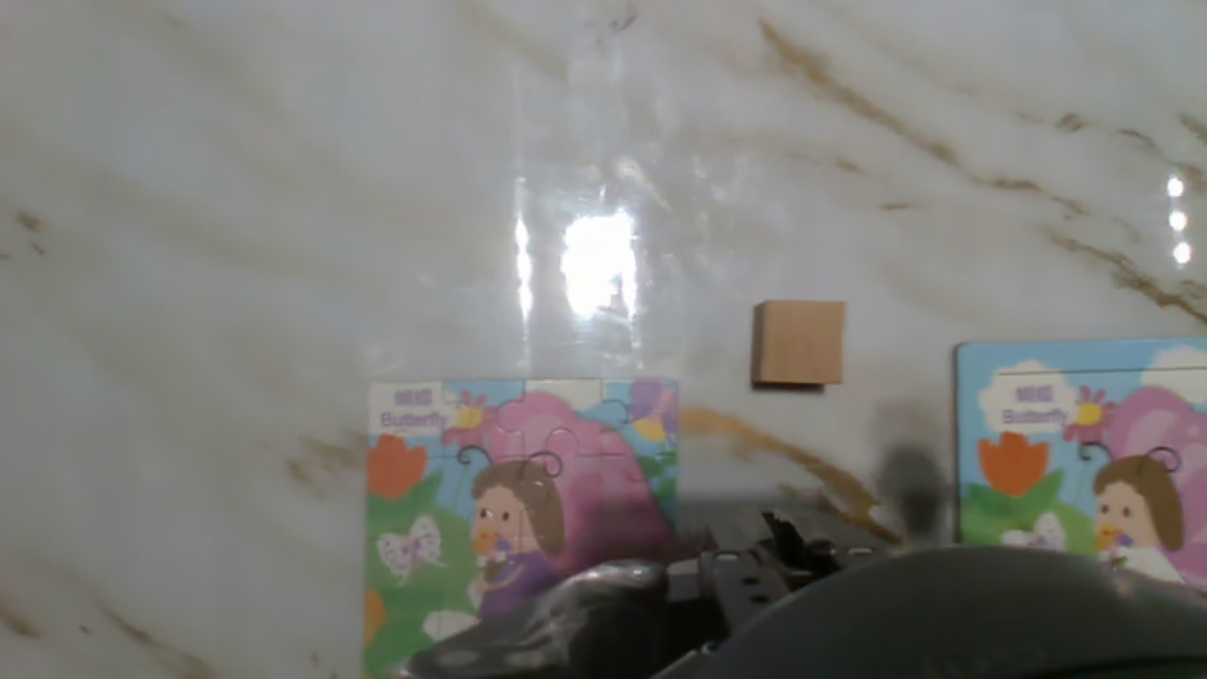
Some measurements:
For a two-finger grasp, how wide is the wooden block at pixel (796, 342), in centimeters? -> Around 3.1 cm
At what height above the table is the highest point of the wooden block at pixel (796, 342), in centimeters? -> Around 3.0 cm
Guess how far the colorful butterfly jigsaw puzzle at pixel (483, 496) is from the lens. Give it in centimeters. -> Around 33.3 cm
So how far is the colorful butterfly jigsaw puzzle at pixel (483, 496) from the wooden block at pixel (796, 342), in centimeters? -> Around 13.4 cm
